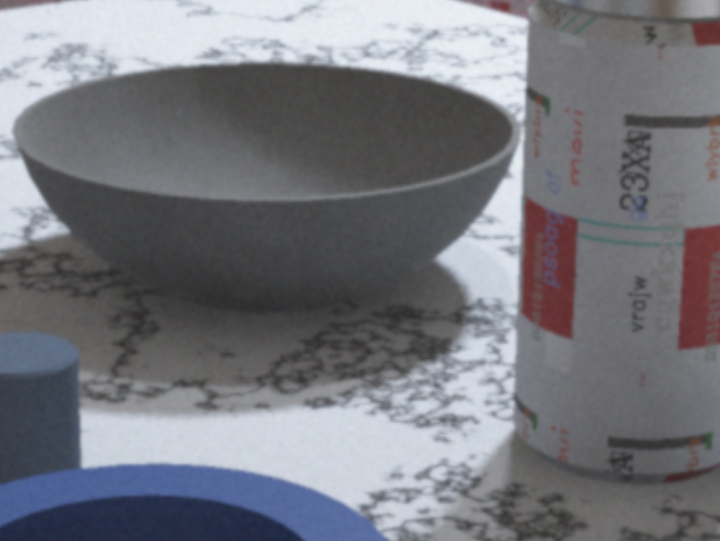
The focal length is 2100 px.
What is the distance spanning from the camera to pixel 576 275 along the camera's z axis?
0.566 m

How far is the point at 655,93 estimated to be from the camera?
541 millimetres

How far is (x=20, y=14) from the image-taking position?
1.116 metres

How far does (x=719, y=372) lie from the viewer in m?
0.573

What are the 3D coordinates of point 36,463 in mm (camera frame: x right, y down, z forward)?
(-86, 51, 570)

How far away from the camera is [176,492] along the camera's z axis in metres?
0.471

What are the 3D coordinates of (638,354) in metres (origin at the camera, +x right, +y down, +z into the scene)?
(0.075, 0.023, 0.566)

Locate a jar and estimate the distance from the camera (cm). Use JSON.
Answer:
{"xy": [634, 198], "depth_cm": 55.1}

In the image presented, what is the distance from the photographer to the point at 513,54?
1054 mm

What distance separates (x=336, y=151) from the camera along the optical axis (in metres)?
0.799

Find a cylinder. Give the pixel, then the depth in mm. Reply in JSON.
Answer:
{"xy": [18, 409], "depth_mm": 563}

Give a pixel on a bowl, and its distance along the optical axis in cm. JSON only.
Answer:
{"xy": [267, 154], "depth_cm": 80.1}

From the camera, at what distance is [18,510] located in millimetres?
462
